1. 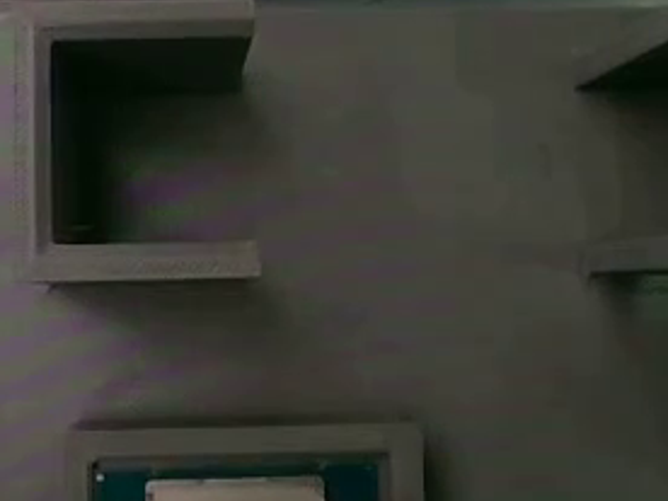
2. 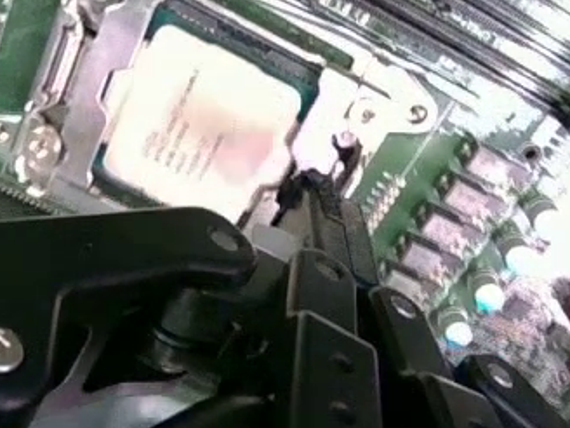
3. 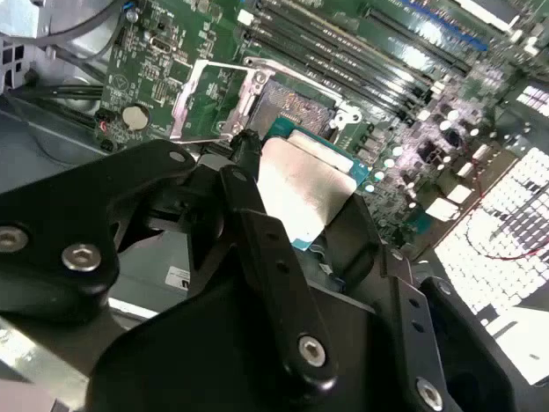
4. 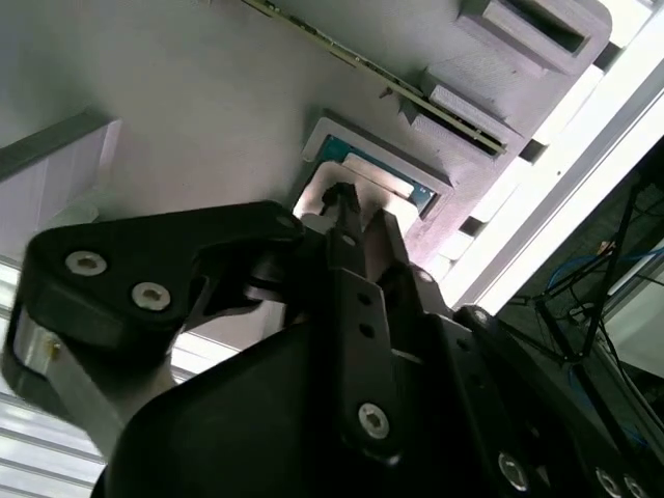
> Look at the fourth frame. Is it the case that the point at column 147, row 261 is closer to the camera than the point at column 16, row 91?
Yes
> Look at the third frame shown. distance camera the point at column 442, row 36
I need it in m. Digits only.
0.271
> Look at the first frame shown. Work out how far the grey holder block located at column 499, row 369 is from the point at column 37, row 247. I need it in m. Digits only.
0.087
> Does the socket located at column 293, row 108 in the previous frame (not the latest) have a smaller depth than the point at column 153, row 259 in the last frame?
No
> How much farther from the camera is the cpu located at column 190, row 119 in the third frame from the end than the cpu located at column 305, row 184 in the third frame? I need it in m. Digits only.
0.026
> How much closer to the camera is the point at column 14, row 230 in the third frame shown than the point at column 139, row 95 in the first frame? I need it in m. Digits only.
0.102
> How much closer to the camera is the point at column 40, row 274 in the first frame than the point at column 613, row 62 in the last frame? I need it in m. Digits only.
0.023
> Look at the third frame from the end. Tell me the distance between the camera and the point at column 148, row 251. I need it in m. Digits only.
0.102
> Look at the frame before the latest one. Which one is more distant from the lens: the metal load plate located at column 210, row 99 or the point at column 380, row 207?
point at column 380, row 207
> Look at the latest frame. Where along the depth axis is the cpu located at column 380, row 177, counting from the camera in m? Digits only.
0.152
